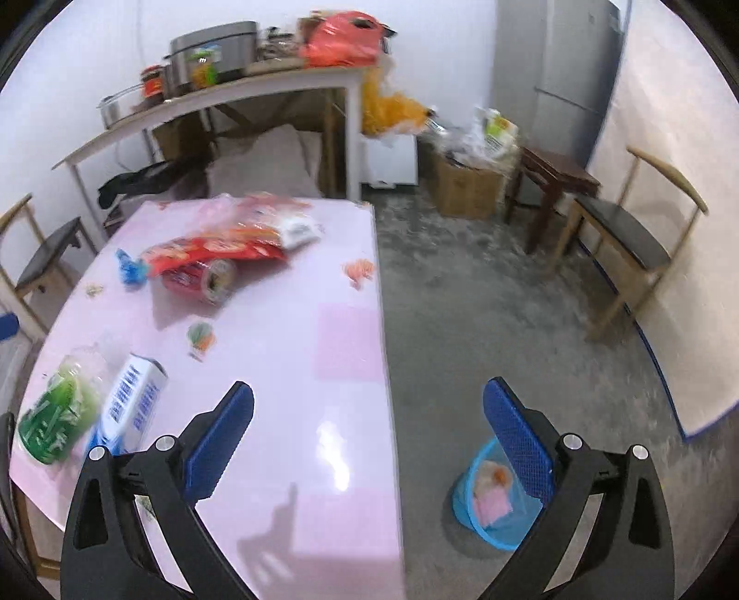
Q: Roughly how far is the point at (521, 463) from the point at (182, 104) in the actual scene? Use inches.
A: Close to 35.0 in.
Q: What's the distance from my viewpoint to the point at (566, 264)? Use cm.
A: Somewhere near 116.3 cm.
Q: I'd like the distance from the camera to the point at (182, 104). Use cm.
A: Roughly 48.3 cm from the viewpoint.
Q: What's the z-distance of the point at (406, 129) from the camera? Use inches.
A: About 54.1 in.
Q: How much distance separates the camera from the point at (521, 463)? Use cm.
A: Roughly 7.1 cm from the viewpoint.
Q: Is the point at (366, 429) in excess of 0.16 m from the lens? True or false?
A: True
